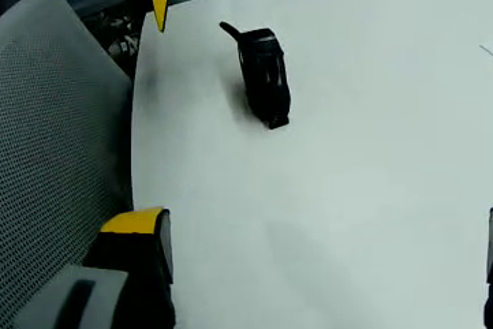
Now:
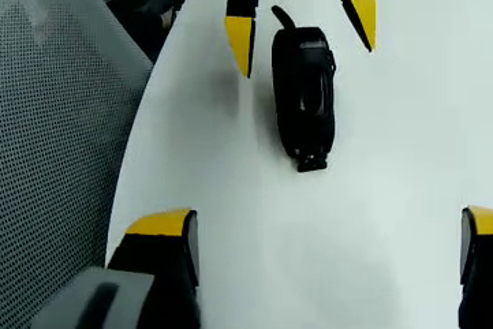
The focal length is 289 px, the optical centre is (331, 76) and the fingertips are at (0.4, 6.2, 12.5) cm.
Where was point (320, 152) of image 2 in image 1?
[282, 112]
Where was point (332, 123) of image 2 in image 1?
[288, 91]
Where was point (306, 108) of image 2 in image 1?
[271, 80]
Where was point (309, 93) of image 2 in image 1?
[270, 70]
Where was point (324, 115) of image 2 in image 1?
[282, 85]
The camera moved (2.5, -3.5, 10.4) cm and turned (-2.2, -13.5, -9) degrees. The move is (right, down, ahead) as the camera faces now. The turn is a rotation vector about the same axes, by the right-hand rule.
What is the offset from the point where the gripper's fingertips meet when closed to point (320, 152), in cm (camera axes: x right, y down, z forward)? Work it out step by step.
In image 1: (282, 112)
Lens distortion: small
With the camera's turn undone = (282, 112) rotated by (2.2, 13.5, 9) degrees = (346, 98)
Disparity in y = 98 - 152 = -54 px
Pixels from centre = 98 - 76 = 22 px
Depth = (focal length × move down - pixels from centre × move ahead) / disparity = (289 × (-3.5) - 22 × 10.4) / (-54) = (-1011.5 - 228.8) / (-54) = -1240.3 / (-54) = 23.0 cm
Right of the camera ≈ -0.9 cm
Down from the camera ≈ 6.2 cm
From the fingertips = (right, down, depth) - fingertips = (-0.9, 6.2, 23.0) - (0.4, 6.2, 12.5) = (-1.3, 0.0, 10.5) cm
Would closing now pinch that exact spot? no
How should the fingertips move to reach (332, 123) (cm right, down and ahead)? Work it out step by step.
In image 1: (288, 91)
Lens distortion: small
With the camera's turn undone = (288, 91) rotated by (2.2, 13.5, 9) degrees = (355, 78)
Disparity in y = 78 - 123 = -45 px
Pixels from centre = 78 - 76 = 2 px
Depth = (focal length × move down - pixels from centre × move ahead) / disparity = (289 × (-3.5) - 2 × 10.4) / (-45) = (-1011.5 - 20.8) / (-45) = -1032.3 / (-45) = 22.9 cm
Right of the camera = (x - centre x) × depth / focal length = (332 - 331) × 22.9 / 289 = 0.1 cm
Down from the camera = (y - centre y) × depth / focal length = (123 - 76) × 22.9 / 289 = 3.7 cm
From the fingertips = (right, down, depth) - fingertips = (0.1, 3.7, 22.9) - (0.4, 6.2, 12.5) = (-0.3, -2.5, 10.4) cm
Would closing now pinch that exact spot? no
